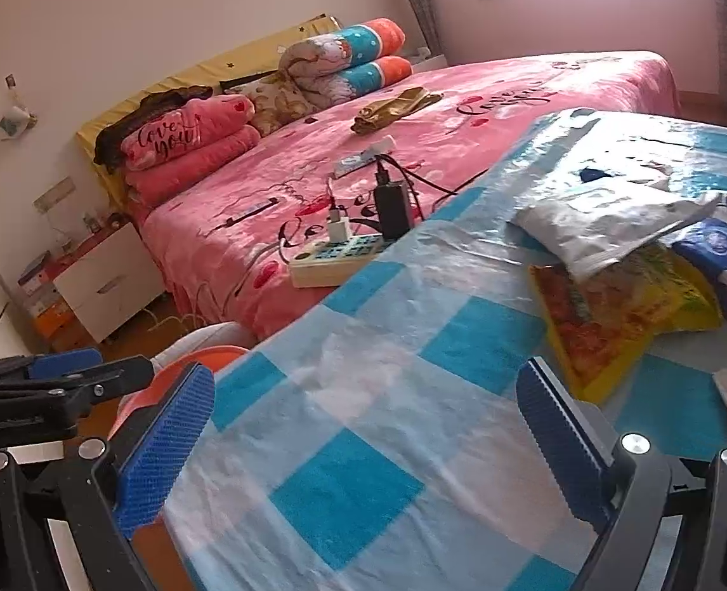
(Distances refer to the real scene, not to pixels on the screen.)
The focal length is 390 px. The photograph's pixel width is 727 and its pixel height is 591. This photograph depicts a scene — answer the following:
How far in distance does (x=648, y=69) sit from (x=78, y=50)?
269.7 cm

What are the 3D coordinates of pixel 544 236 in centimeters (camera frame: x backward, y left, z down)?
(-21.1, -10.7, -3.3)

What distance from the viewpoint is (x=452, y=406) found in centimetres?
18.4

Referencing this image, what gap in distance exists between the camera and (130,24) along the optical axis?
1550 mm

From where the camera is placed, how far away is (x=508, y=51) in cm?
234.2

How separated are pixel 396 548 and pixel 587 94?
0.987m

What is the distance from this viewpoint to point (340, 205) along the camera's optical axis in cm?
74.2

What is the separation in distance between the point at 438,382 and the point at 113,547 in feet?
0.570

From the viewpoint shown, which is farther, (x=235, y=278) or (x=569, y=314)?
(x=235, y=278)

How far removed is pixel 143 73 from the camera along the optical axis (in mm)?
1707

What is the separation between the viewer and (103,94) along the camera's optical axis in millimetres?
1600

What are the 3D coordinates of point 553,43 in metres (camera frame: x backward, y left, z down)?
(-2.057, -1.328, -1.713)

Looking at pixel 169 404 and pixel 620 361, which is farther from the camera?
pixel 620 361

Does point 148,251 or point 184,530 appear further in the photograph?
point 148,251

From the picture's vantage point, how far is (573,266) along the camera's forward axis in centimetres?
16.2

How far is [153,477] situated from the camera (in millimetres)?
75

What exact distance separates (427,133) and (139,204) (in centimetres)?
138.9

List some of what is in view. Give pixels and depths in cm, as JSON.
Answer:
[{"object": "table", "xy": [366, 485], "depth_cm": 16.5}, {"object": "yellow wrapper", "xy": [613, 320], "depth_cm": 16.1}, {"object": "silver-white snack bag", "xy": [600, 224], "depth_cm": 17.1}]
